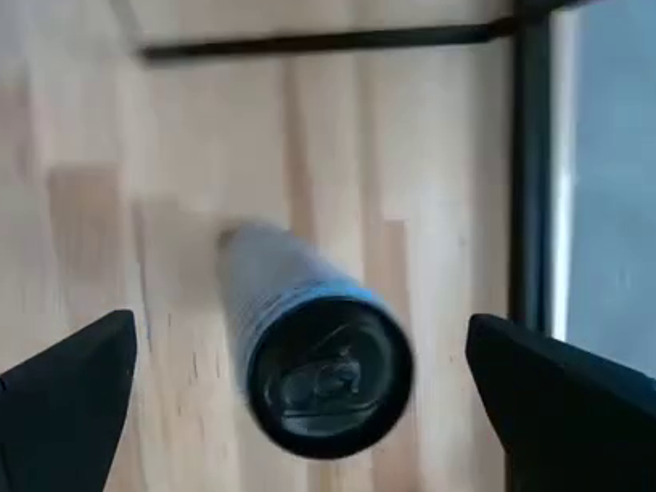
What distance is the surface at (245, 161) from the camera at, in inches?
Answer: 11.7 in
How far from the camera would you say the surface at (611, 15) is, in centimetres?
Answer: 34.3 cm
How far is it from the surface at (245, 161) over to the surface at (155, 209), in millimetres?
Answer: 58 mm
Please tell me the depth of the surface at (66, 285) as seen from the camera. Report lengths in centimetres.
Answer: 28.0 cm
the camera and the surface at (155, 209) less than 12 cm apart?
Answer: No
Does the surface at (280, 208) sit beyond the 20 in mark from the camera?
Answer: No
